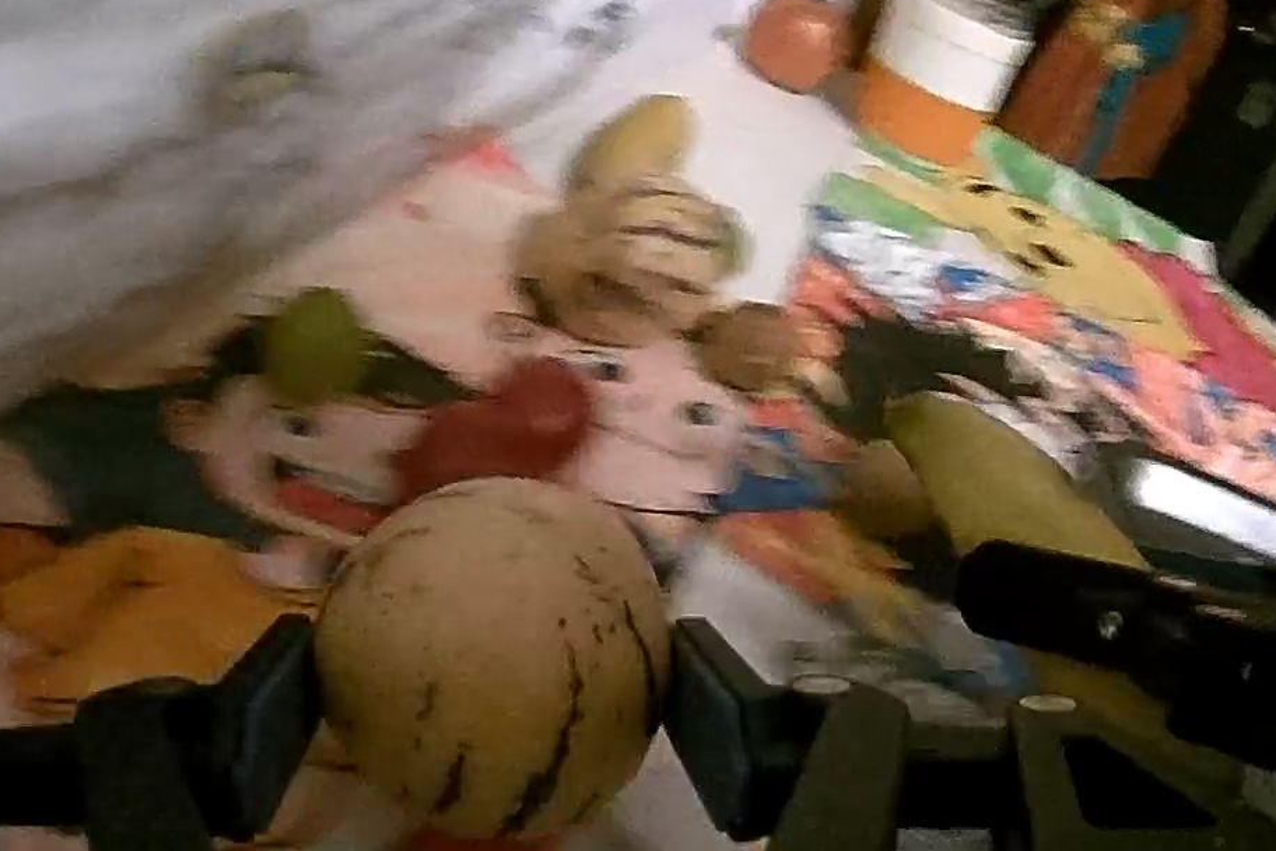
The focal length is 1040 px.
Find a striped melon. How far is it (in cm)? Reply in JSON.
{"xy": [491, 641], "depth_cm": 12.8}
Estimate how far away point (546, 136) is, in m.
0.407
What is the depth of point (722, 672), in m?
0.125
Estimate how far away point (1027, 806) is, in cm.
7.4
